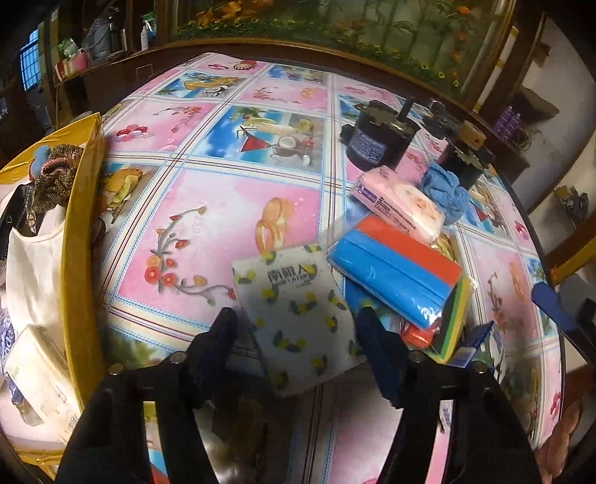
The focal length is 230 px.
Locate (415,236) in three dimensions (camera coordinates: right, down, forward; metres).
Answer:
(0.088, -0.011, 0.155)

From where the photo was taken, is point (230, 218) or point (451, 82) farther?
point (451, 82)

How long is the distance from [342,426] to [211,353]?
87 mm

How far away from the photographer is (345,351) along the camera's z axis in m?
0.108

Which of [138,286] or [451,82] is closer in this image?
[138,286]

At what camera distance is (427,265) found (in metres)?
0.131

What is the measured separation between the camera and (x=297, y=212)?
0.176 m

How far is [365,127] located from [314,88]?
0.241m

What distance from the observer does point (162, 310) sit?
11.9 centimetres

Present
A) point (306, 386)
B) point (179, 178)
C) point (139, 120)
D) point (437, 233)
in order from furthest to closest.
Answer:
1. point (139, 120)
2. point (179, 178)
3. point (437, 233)
4. point (306, 386)

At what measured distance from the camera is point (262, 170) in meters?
0.195

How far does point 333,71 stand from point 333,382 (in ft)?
2.098

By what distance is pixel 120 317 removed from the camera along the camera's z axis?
109 millimetres

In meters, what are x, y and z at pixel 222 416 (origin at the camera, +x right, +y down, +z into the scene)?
(-0.040, 0.089, 0.095)

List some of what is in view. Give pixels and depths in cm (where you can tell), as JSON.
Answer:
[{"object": "flowered tablecloth", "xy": [224, 208], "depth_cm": 16.7}, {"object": "yellow box", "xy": [79, 230]}, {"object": "pink tissue pack", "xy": [398, 199], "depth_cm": 15.9}]

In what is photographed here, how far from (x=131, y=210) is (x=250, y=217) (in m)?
0.103

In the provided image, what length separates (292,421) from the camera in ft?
0.328

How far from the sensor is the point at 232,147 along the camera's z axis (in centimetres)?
20.8
